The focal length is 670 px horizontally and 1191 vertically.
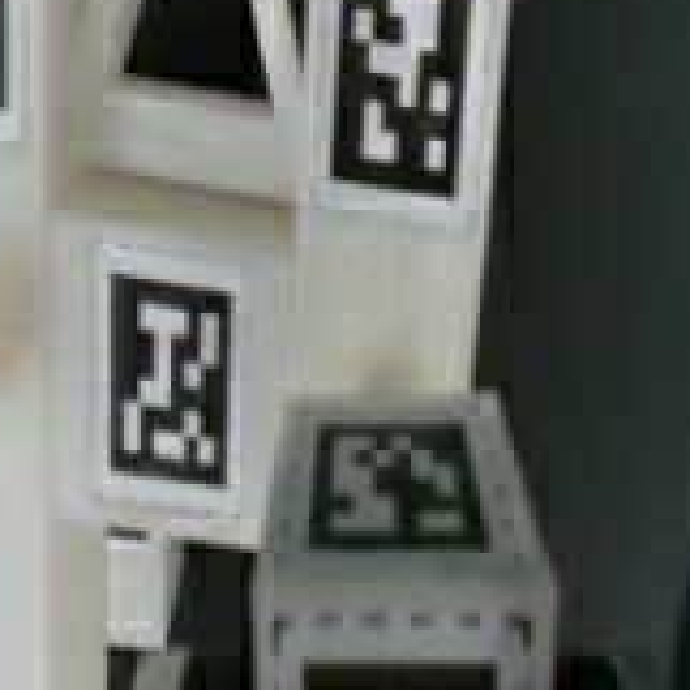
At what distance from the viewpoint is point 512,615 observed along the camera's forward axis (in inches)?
2.63

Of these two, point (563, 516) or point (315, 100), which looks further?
point (563, 516)

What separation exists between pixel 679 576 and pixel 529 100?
4.11 inches

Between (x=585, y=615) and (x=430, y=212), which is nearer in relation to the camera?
(x=430, y=212)

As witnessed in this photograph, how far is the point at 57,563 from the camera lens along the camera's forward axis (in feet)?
0.41

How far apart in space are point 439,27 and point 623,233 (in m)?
0.12

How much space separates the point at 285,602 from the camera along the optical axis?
2.61 inches

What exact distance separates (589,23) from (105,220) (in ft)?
0.47

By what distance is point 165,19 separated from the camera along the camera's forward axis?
0.20 m

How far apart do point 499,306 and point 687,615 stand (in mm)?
90

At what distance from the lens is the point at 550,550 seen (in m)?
0.22

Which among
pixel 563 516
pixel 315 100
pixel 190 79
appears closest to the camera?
pixel 315 100

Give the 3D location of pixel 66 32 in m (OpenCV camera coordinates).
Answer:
(-0.048, -0.030, 0.117)

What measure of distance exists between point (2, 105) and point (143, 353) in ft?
0.10

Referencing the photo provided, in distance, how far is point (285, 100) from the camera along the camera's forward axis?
0.12 m

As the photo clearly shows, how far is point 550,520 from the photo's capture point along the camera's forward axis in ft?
0.73

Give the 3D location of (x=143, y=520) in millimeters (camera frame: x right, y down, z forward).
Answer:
(-36, 18, 121)

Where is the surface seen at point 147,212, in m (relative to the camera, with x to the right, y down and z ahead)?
(-0.033, -0.013, 0.115)

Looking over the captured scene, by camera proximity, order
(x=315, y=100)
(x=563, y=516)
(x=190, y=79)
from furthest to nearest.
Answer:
1. (x=563, y=516)
2. (x=190, y=79)
3. (x=315, y=100)

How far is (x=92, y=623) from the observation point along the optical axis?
5.57 inches

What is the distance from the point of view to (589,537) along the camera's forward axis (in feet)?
0.73

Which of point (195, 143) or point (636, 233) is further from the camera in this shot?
point (636, 233)

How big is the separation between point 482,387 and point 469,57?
11.7cm
